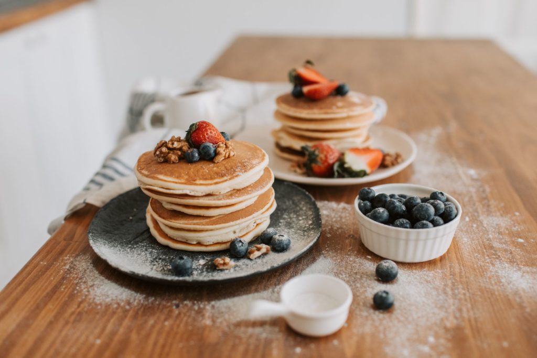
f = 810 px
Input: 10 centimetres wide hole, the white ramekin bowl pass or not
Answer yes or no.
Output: Yes
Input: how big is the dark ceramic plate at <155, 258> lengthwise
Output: Around 19.9 centimetres
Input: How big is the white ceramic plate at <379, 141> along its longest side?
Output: Around 20.4 centimetres
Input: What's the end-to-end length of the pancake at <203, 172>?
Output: Around 11.2 centimetres
